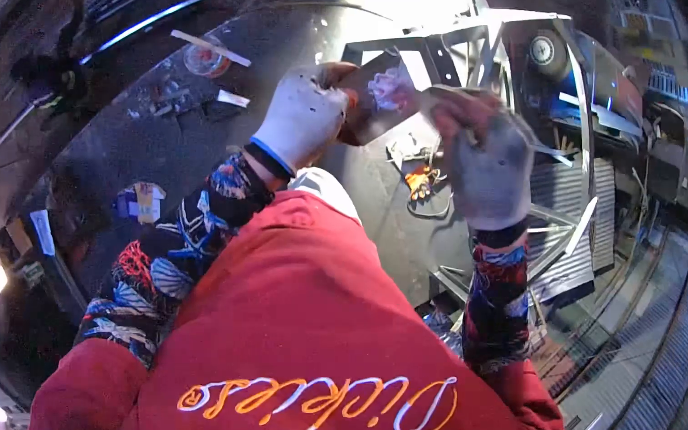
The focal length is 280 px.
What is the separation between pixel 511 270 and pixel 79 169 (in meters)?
1.790

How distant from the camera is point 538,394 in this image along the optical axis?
0.579 ft

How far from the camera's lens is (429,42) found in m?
0.675

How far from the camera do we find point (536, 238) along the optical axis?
1.727 meters

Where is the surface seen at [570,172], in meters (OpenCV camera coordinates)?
(2.719, -0.542, 2.475)

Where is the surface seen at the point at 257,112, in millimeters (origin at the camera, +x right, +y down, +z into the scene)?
(-423, -522, 1292)

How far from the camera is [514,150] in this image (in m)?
0.188

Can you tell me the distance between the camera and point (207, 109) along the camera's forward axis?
1143 millimetres

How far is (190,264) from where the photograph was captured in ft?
0.801

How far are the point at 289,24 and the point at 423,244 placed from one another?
58.14 inches

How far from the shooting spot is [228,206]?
259 millimetres

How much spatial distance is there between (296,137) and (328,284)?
14.1 centimetres

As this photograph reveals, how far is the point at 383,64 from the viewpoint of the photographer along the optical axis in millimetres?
301

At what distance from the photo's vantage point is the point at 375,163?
1.452 m

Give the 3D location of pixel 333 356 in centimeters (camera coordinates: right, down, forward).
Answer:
(-0.6, 10.4, 18.6)
